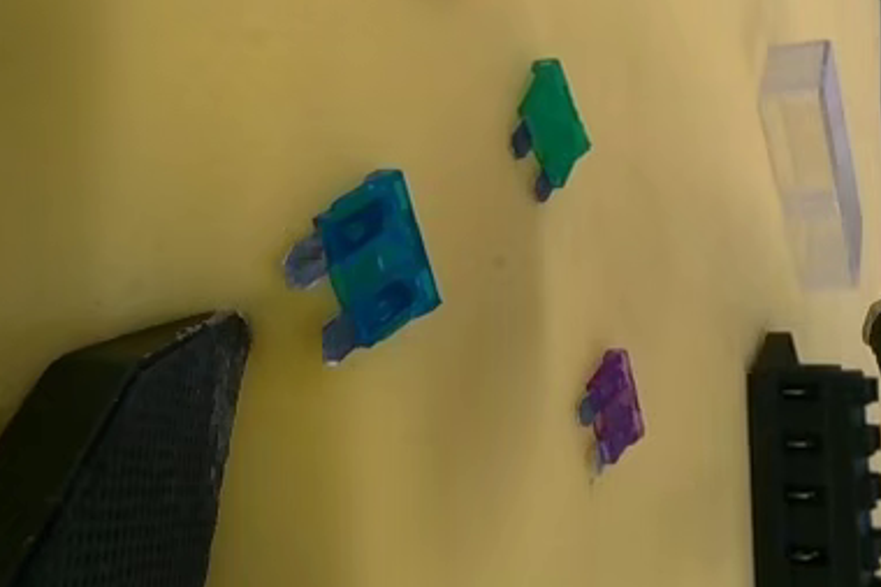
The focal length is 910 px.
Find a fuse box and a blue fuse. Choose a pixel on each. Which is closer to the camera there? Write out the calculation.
Fuse box: pixel (821, 530), depth ~ 25.6 cm
Blue fuse: pixel (372, 258), depth ~ 10.7 cm
Comparison: 10.7 < 25.6
Answer: blue fuse
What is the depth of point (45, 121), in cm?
7.7
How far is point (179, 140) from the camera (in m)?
0.090
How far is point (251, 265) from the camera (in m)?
0.097
